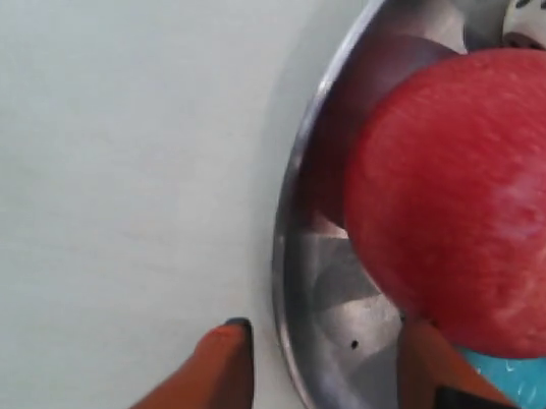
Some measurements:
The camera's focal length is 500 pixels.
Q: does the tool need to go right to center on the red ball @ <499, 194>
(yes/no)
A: yes
